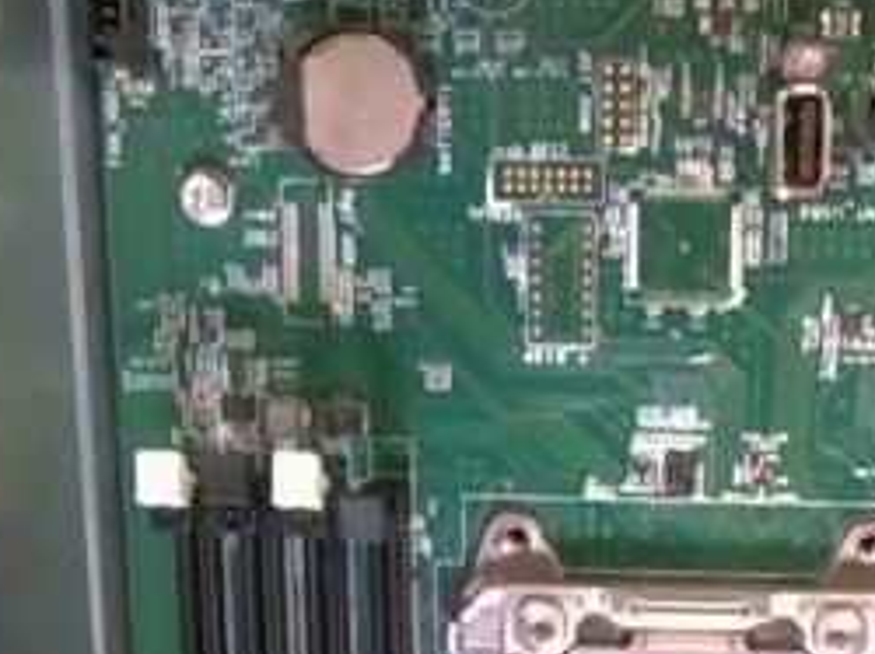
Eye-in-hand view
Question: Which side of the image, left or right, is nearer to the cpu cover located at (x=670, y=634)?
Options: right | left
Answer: right

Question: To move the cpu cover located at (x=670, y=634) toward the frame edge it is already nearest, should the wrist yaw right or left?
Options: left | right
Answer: left

